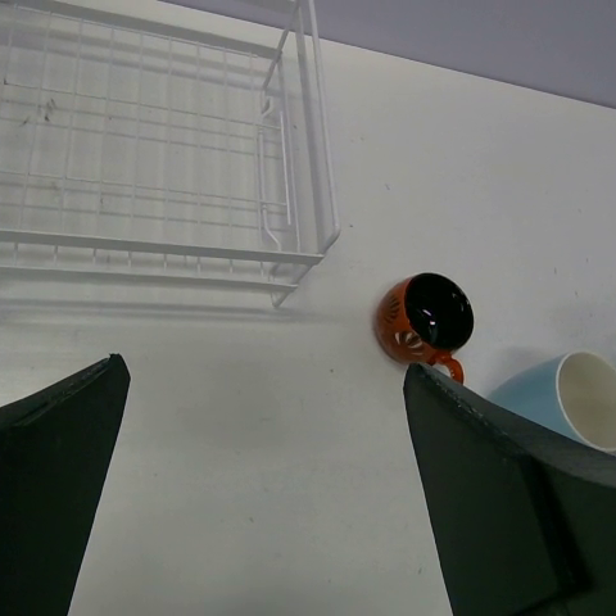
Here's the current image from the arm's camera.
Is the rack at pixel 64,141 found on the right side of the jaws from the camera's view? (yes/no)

No.

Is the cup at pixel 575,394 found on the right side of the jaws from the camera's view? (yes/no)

Yes.

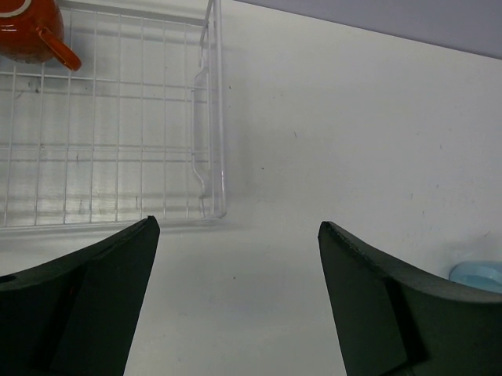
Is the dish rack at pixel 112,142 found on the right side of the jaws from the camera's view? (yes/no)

No.

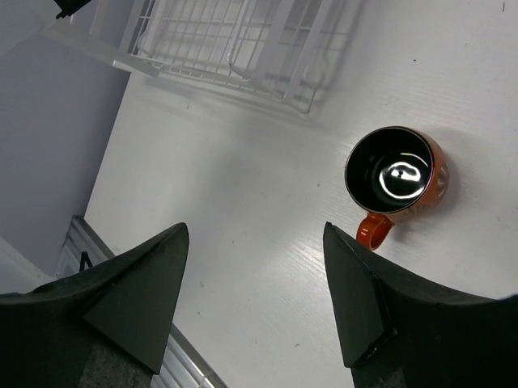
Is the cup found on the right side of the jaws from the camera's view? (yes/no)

Yes.

